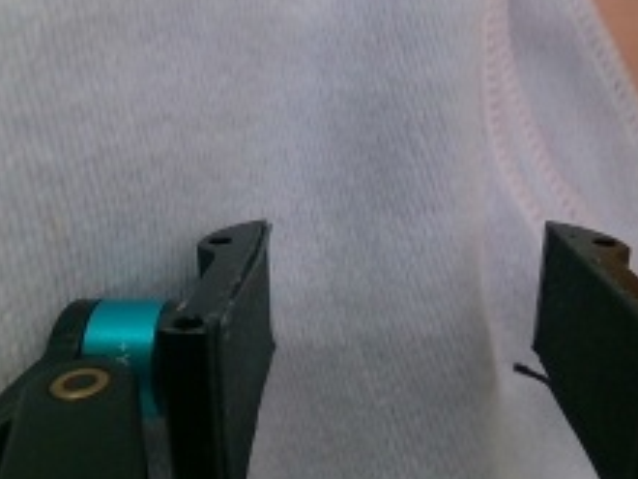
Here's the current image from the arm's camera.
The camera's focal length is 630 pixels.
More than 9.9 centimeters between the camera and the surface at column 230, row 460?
no
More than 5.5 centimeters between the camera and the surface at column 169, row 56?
yes
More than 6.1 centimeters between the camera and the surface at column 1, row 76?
yes
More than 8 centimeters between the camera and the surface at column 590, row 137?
yes
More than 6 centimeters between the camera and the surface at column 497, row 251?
yes
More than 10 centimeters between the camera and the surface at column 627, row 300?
no
